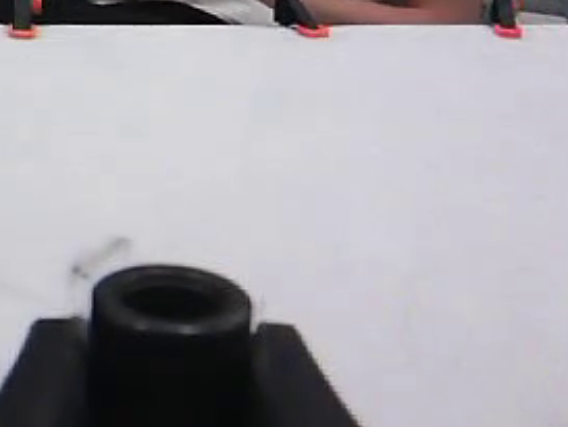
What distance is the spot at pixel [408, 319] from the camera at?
40.8 cm
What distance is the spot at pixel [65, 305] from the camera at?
38.0 cm
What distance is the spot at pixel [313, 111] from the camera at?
56.0 cm
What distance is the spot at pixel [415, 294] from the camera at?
42.4 cm
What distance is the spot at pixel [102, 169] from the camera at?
47.1 cm
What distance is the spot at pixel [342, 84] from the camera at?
59.6 cm
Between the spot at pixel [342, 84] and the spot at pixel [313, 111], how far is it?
4.5 cm
